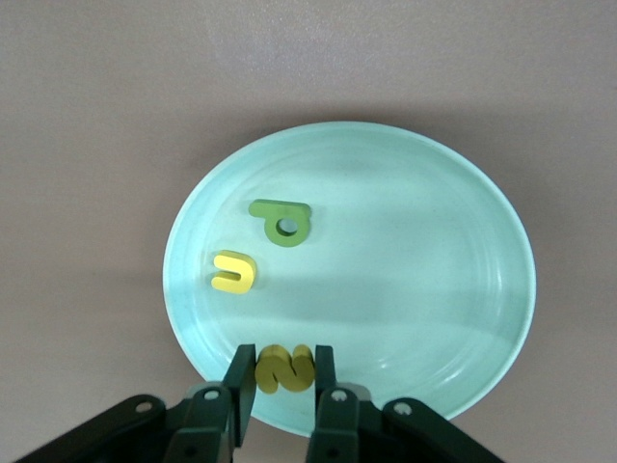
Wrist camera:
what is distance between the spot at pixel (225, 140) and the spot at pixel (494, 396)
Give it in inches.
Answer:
Around 9.2 inches
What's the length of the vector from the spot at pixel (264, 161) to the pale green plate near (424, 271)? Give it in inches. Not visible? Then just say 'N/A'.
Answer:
Around 4.3 inches
